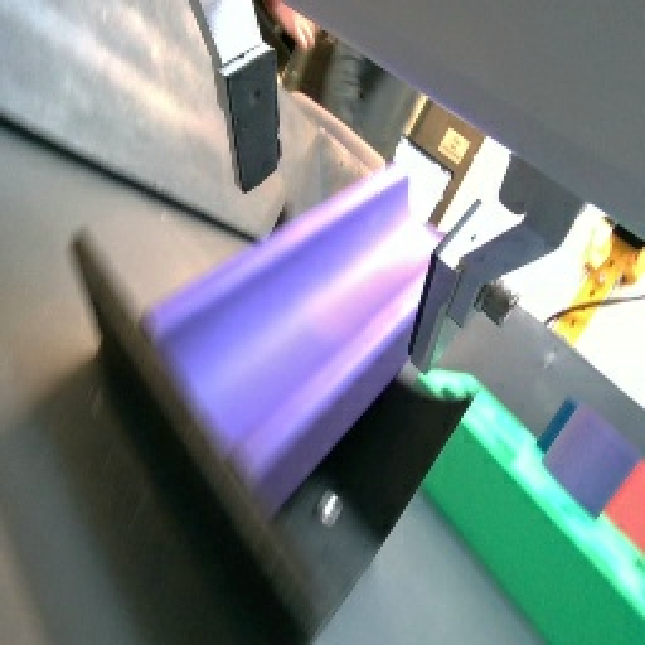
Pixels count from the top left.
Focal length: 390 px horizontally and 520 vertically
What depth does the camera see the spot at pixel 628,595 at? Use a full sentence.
Along the camera's viewing axis, the spot at pixel 628,595 is 21.5 centimetres out.
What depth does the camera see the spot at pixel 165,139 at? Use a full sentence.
Along the camera's viewing axis, the spot at pixel 165,139 is 36.3 centimetres out.
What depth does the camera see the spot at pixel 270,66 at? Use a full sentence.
Along the camera's viewing axis, the spot at pixel 270,66 is 14.6 centimetres out.
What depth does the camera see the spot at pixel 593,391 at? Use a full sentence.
Along the camera's viewing axis, the spot at pixel 593,391 is 50.9 centimetres out.
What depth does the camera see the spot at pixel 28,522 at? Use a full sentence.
Along the camera's viewing axis, the spot at pixel 28,522 is 9.9 centimetres out.
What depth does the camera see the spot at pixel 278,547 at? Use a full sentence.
Along the camera's viewing axis, the spot at pixel 278,547 is 9.1 centimetres out.
